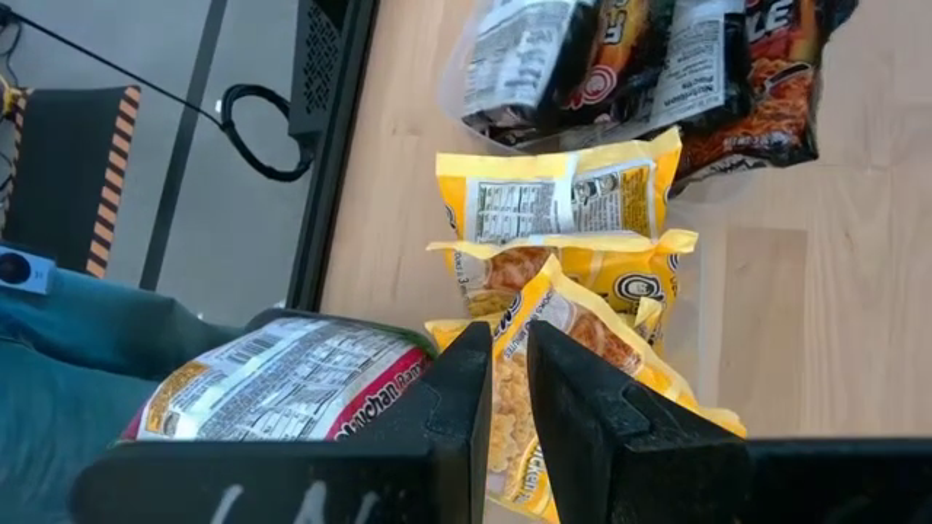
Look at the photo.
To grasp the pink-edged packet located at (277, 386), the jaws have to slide left.
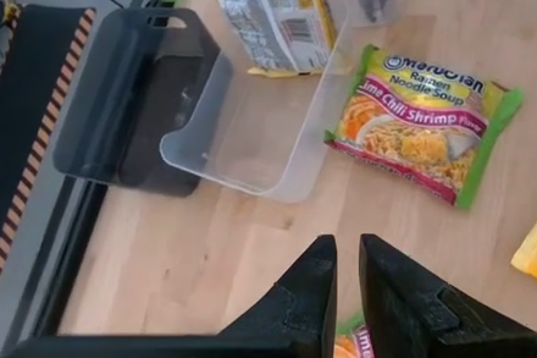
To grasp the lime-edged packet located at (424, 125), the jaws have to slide right.
